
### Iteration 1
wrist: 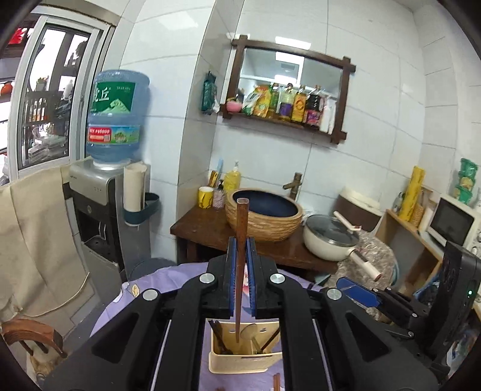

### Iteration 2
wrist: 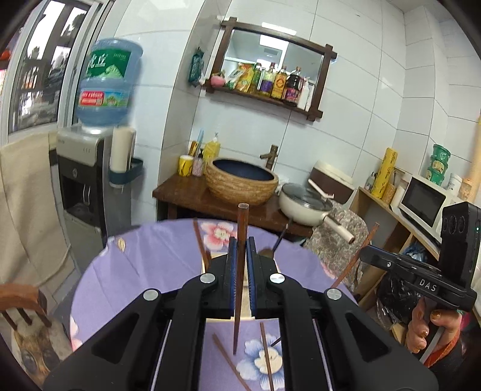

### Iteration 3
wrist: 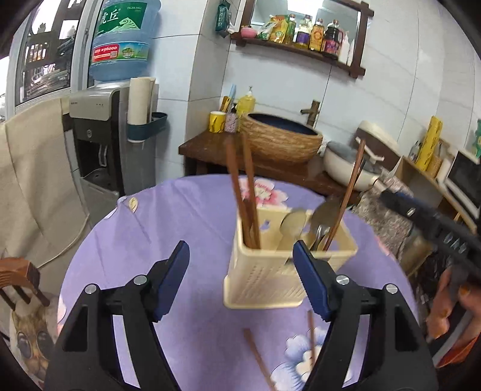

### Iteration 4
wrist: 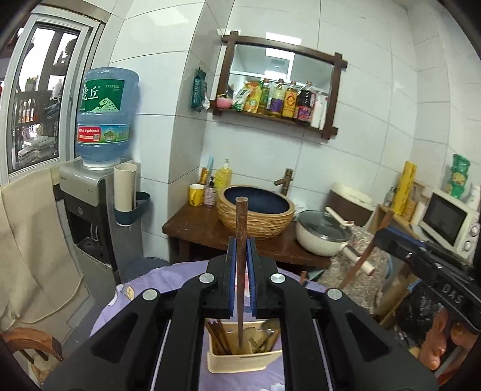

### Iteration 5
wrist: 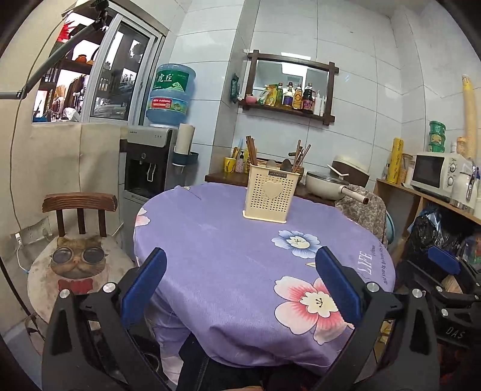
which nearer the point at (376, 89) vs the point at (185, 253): the point at (185, 253)
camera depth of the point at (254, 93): 54.1 in
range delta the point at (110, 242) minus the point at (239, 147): -39.6 in
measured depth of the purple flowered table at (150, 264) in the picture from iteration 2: 16.4 in
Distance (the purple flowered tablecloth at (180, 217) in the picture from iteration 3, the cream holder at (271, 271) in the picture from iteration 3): 10.2 in
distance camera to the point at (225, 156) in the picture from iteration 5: 54.3 in
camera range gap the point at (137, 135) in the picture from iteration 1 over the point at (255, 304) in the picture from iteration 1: 24.4 in
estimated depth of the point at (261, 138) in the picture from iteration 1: 41.7 in
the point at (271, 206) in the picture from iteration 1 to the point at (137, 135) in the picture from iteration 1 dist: 30.6 in
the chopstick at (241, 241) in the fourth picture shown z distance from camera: 4.5 in
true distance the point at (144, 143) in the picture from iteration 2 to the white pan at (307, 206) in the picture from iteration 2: 32.0 in
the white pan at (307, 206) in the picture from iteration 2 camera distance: 30.7 in
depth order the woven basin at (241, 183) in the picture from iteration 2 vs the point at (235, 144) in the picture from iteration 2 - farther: the point at (235, 144) in the picture from iteration 2
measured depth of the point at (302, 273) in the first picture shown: 30.9 in
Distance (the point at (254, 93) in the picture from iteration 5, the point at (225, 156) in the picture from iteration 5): 23.6 in
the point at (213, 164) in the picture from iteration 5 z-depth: 47.3 in
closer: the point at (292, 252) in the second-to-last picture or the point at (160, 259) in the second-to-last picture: the point at (292, 252) in the second-to-last picture
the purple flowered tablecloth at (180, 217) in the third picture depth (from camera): 15.0 in
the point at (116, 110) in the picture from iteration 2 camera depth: 23.1 in
